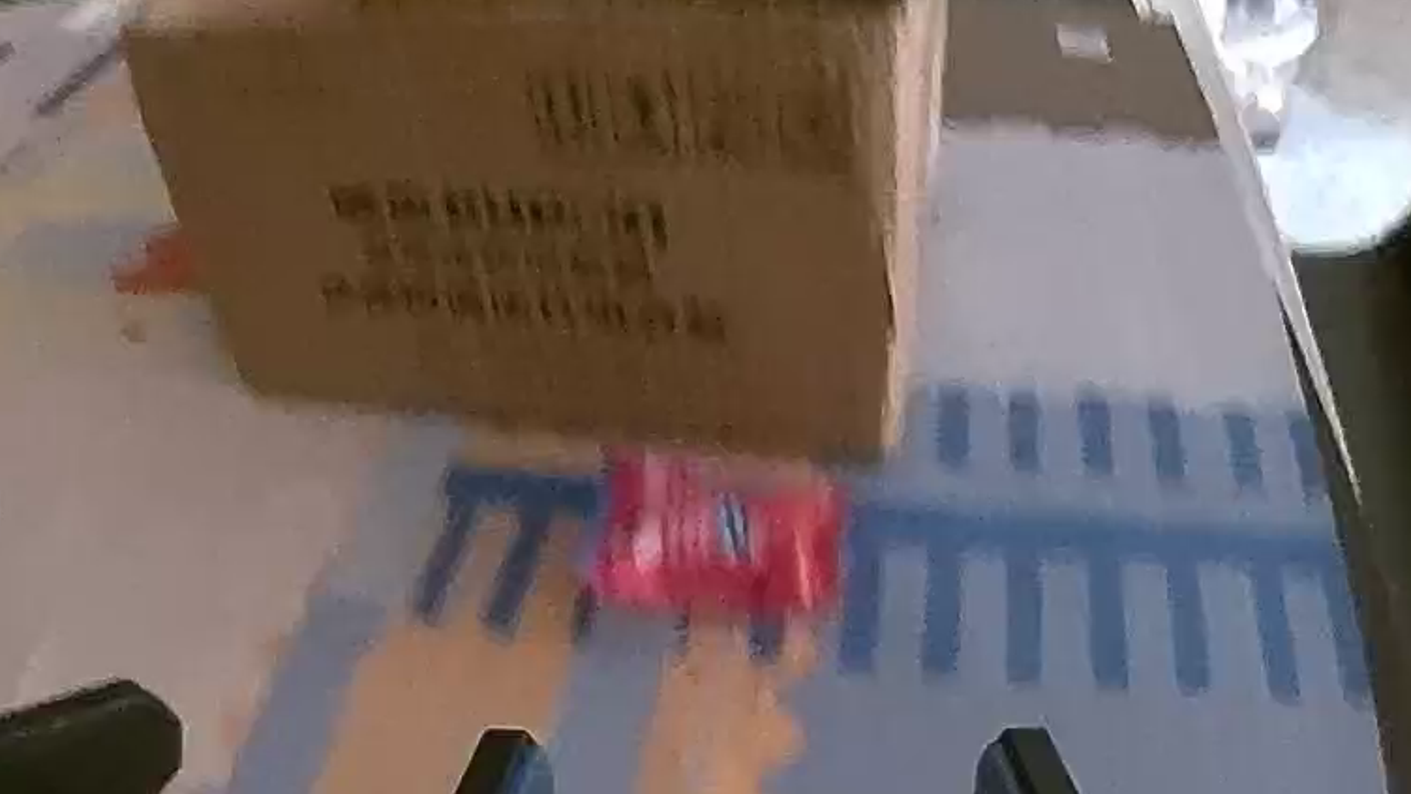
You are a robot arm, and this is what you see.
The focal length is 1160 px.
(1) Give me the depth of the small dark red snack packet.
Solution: About 0.300 m.
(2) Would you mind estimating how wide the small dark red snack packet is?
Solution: About 0.037 m.
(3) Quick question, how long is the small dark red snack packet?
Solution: About 0.063 m.
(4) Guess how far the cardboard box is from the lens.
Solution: About 0.286 m.
